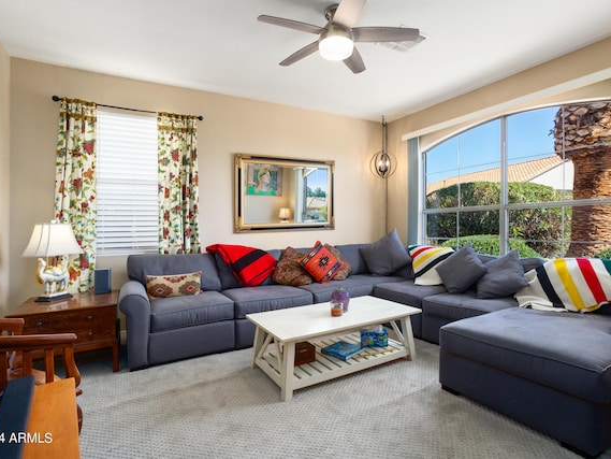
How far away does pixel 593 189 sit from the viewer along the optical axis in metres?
3.01

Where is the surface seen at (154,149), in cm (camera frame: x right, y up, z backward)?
(-155, 81, -366)

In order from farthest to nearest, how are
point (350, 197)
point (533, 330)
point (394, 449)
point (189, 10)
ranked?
1. point (350, 197)
2. point (189, 10)
3. point (533, 330)
4. point (394, 449)

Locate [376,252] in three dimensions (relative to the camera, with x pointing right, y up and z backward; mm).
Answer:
(889, -282, -4355)

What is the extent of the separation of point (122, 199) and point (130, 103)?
95cm

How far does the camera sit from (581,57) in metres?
2.88

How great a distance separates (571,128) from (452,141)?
52.4 inches

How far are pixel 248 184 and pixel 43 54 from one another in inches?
83.4

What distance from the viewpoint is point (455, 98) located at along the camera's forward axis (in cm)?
402

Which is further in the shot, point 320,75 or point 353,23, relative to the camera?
point 320,75

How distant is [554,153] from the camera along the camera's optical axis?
3280 millimetres

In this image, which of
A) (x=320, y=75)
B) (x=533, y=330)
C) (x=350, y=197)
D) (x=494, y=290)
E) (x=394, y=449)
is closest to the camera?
(x=394, y=449)

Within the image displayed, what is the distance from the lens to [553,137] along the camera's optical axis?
3.29 m

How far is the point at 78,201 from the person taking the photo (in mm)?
3287

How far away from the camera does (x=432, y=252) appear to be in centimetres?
381

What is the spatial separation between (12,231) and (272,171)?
2509 mm

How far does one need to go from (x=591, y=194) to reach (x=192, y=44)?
3.66 m

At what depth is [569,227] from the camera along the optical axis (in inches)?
127

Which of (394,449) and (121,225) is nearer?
(394,449)

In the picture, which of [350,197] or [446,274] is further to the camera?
[350,197]

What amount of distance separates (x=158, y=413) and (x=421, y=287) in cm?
254

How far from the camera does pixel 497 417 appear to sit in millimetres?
1946

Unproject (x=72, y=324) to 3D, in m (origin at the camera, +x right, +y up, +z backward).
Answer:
(-1.70, -0.69, -2.64)
